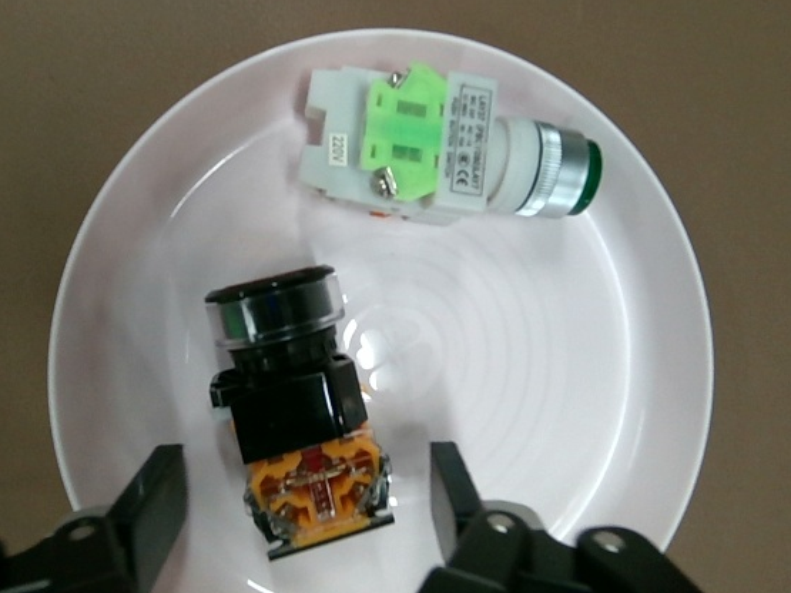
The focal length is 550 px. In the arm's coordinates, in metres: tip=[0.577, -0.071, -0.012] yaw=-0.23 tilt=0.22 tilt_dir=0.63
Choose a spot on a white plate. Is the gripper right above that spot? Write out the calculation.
White plate: pixel (543, 345)
Where the gripper would land: (305, 463)
Error right in the picture ~ 0.073 m
Error up in the picture ~ 0.034 m
Picture right, in the arm's axes = (cos(yaw), sin(yaw)) = (cos(-0.23), sin(-0.23)) = (0.974, -0.228)
Picture up, in the arm's axes = (-sin(yaw), cos(yaw)) = (0.228, 0.974)
Move = error right * picture right + error up * picture up = 0.073 * (0.974, -0.228) + 0.034 * (0.228, 0.974) = (0.079, 0.016) m
New position = tip + move = (0.577, -0.071) + (0.079, 0.016) = (0.656, -0.055) m
Distance to move = sqrt(0.079**2 + 0.016**2) = 0.081 m
Lined up (within 0.02 m)? 0.081 >= 0.02, so no
